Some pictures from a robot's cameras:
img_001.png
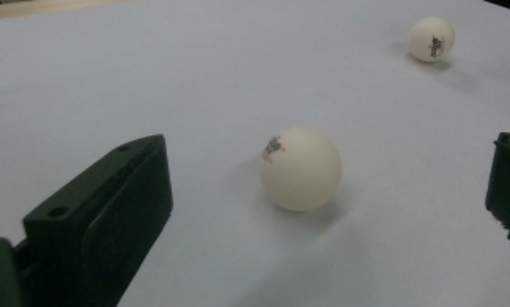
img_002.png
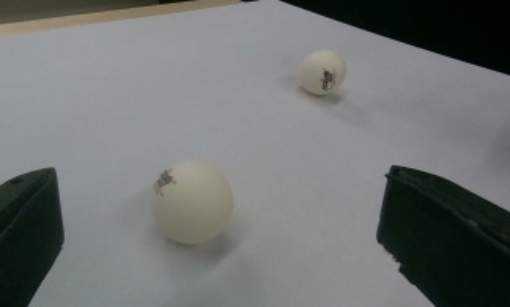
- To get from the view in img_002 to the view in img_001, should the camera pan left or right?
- Left.
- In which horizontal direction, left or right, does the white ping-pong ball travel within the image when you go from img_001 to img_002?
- Left.
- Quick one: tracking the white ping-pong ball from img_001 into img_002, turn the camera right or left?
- Left.
